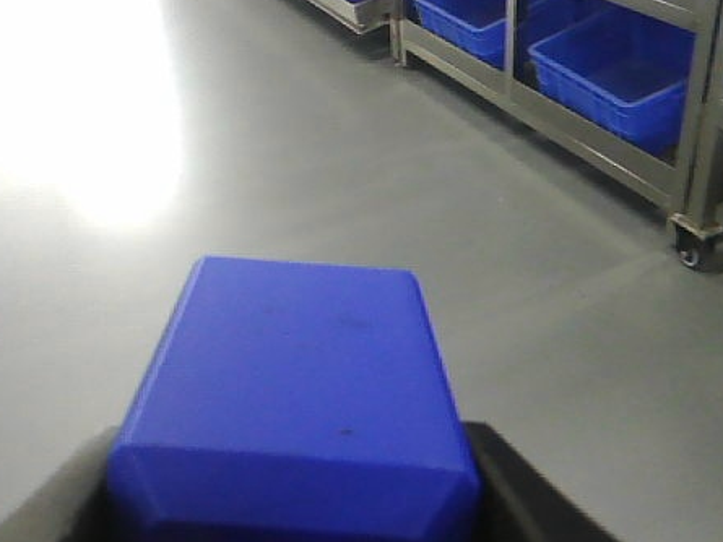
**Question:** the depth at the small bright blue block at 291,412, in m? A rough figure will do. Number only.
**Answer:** 0.1

